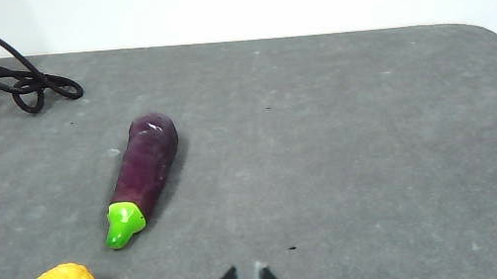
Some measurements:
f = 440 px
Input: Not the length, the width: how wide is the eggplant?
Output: Probably around 1.4 in.
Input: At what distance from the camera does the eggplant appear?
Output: Approximately 15.0 in.
